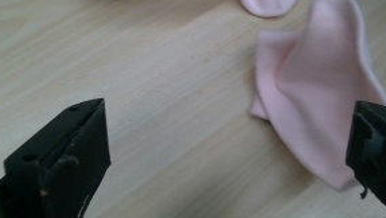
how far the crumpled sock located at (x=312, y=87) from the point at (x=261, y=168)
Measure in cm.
5.1 centimeters
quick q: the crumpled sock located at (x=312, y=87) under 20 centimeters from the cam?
yes
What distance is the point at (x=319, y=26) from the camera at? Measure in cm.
13.5 centimeters
